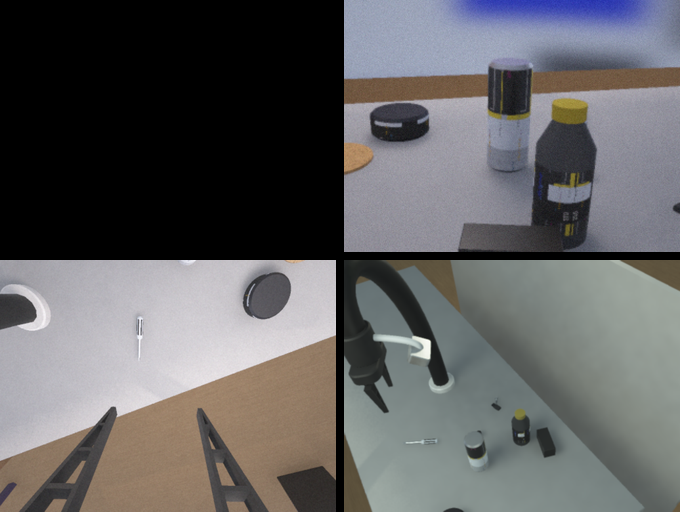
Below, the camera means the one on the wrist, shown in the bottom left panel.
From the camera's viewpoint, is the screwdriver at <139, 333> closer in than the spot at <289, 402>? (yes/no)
Yes

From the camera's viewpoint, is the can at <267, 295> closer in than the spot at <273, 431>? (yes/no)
Yes

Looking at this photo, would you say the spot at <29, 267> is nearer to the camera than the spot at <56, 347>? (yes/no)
Yes

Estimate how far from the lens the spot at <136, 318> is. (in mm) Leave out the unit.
369

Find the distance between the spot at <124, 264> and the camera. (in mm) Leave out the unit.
318

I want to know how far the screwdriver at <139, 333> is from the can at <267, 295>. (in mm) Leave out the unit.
283

